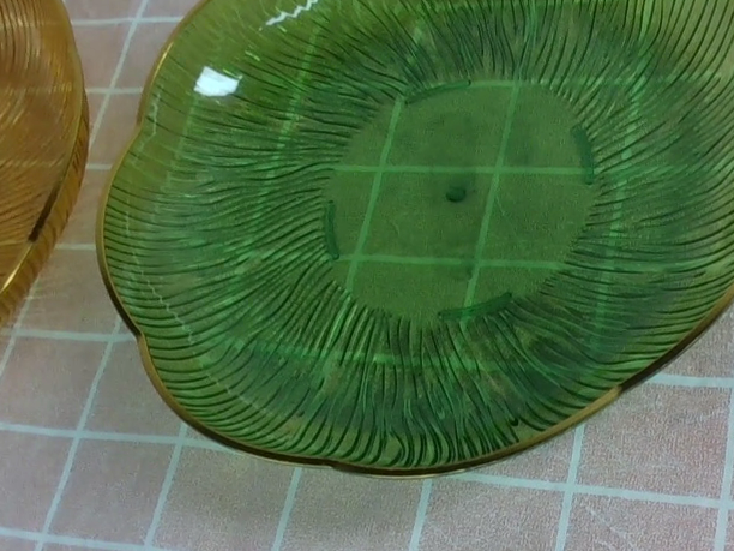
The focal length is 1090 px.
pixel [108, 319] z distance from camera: 0.439 m
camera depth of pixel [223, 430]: 0.356 m
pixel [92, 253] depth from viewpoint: 0.460 m
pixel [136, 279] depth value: 0.397 m
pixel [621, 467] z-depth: 0.334 m
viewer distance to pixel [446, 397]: 0.365 m
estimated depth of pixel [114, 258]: 0.399 m
